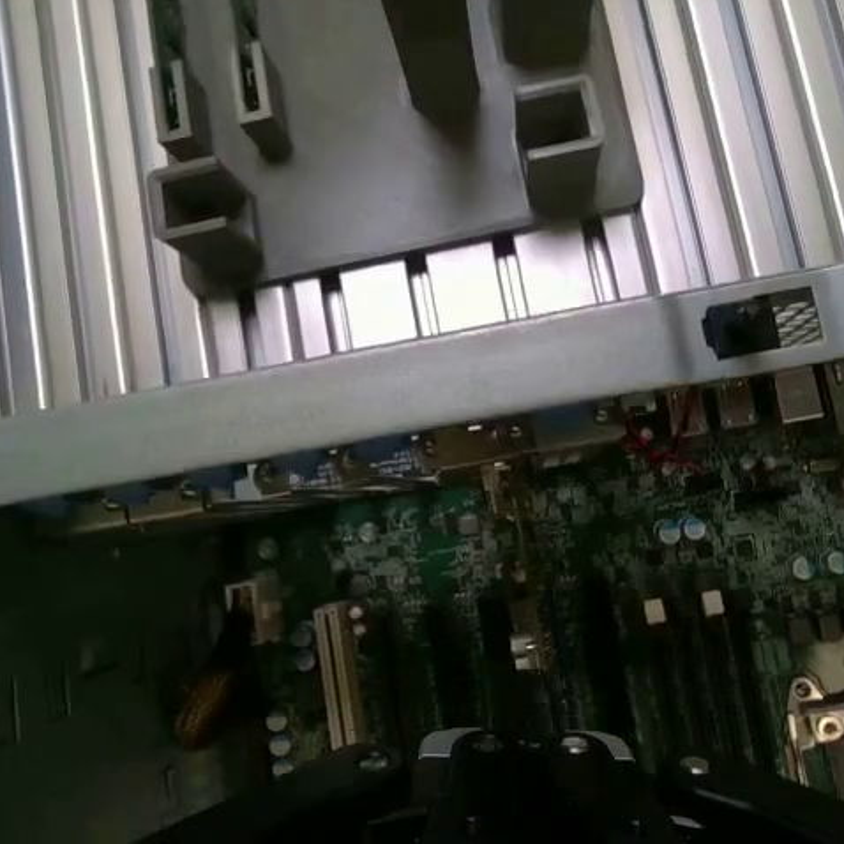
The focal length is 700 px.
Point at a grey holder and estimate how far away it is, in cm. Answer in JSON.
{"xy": [558, 112], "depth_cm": 27.2}
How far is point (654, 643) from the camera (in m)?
0.258
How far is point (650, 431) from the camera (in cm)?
25.5
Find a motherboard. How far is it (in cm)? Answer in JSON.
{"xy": [754, 580], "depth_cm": 25.8}
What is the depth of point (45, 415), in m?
0.131
